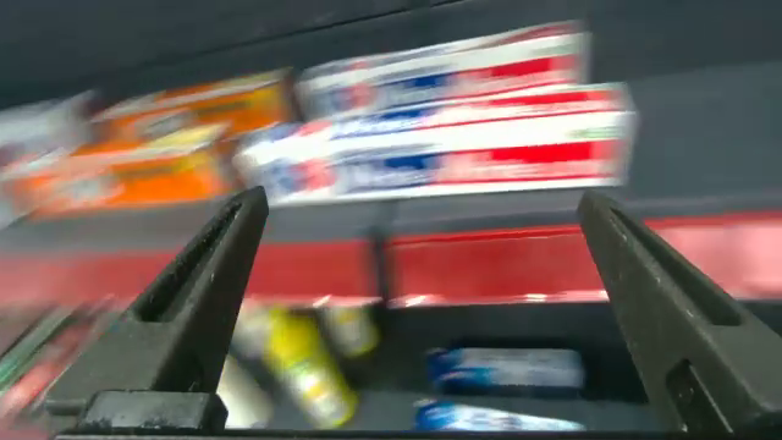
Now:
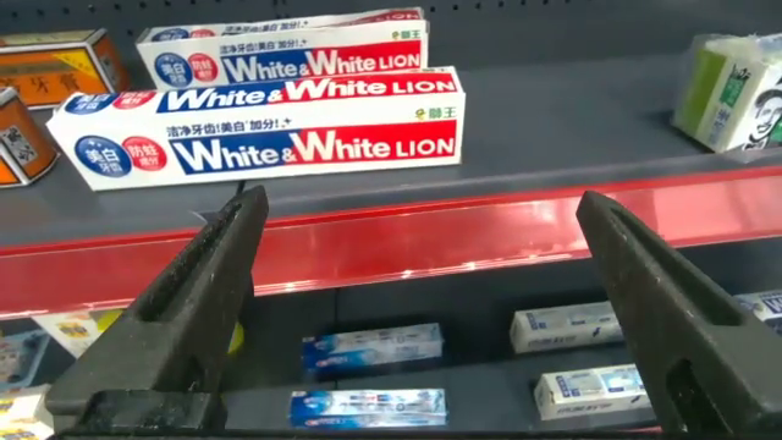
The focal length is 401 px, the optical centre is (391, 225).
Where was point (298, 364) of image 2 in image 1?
[425, 374]
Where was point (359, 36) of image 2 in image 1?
[508, 55]
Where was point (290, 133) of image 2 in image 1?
[440, 155]
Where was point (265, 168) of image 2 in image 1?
[414, 187]
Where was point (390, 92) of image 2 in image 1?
[541, 112]
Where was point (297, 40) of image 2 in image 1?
[447, 64]
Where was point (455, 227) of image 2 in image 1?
hidden
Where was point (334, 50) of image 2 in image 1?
[483, 72]
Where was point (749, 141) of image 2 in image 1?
out of view
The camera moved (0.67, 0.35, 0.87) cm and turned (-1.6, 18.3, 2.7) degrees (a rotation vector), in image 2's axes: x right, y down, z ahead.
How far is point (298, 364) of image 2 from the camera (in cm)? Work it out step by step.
Match in image 1: (425, 374)
Lens distortion: small
With the camera's turn undone = (425, 374) rotated by (1.6, -18.3, -2.7) degrees = (302, 366)
Disparity in x = 302 - 298 = 4 px, too small to triangulate
Estimated depth: about 58.9 cm
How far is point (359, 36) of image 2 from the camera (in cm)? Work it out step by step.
Match in image 1: (508, 55)
Lens distortion: small
With the camera's turn undone = (508, 55) rotated by (1.6, -18.3, -2.7) degrees = (369, 46)
Disparity in x = 369 - 359 = 10 px
Pixels from centre = 369 - 391 = -22 px
Depth = (focal length * move right - pixels from centre * move ahead) / disparity = (401 * 0.67 - (-22) * 0.87) / 10 = (268.67 - (-19.14)) / 10 = 287.81 / 10 = 28.8 cm
